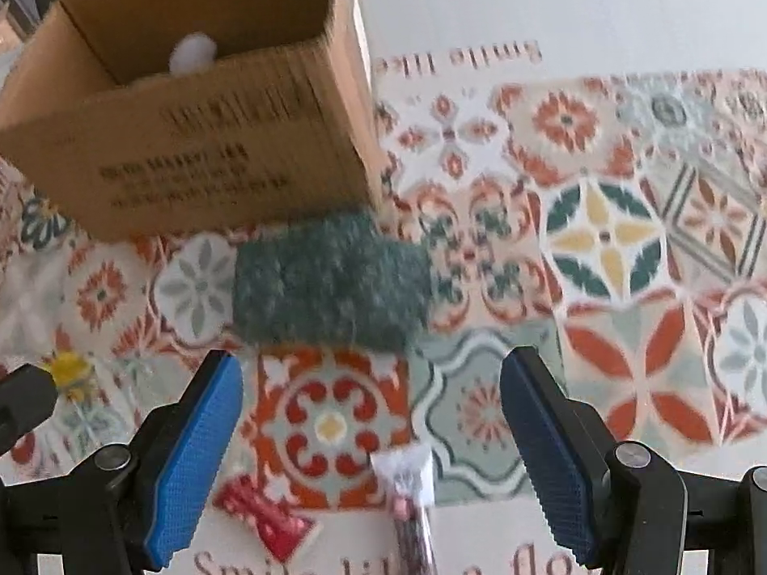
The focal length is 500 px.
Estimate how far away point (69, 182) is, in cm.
28.9
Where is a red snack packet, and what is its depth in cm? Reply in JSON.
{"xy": [281, 530], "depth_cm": 23.3}
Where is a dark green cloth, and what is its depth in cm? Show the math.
Pixel: (331, 282)
Opposite edges: (234, 274), (432, 286)
Size in the image = √((432 - 234)² + (286 - 274)²) = 198 px
Real size ≈ 12.2 cm
Distance = focal length × real size / size in the image = 500 × 12.2 / 198 = 30.8 cm
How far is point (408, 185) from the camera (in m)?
0.347
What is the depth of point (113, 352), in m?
0.323
